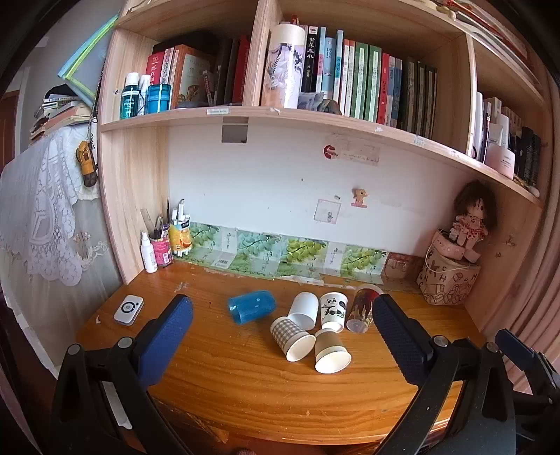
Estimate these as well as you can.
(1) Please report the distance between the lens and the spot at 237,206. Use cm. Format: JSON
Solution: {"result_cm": 70}
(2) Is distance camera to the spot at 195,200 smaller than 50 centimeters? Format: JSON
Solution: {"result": false}
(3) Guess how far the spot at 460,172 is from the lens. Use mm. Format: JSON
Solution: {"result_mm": 517}
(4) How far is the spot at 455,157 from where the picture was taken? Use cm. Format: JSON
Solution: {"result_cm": 26}
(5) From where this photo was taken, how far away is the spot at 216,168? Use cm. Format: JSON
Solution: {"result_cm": 65}
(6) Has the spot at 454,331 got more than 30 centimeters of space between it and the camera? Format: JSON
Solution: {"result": true}
